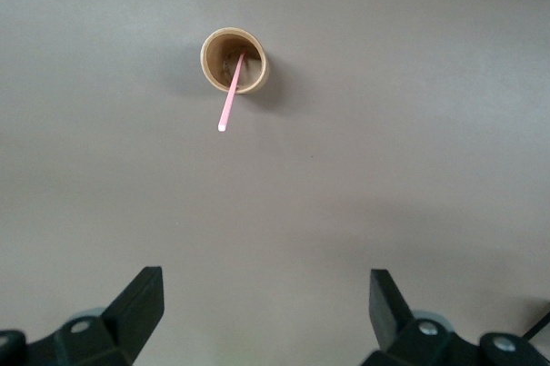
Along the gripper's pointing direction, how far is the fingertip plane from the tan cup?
350 millimeters
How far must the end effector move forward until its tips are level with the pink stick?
224 millimeters
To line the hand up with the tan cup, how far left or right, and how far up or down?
84 millimeters to the left; 163 millimeters up
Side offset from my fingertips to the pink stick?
60 millimeters to the left
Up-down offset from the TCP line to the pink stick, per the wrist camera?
66 millimeters up
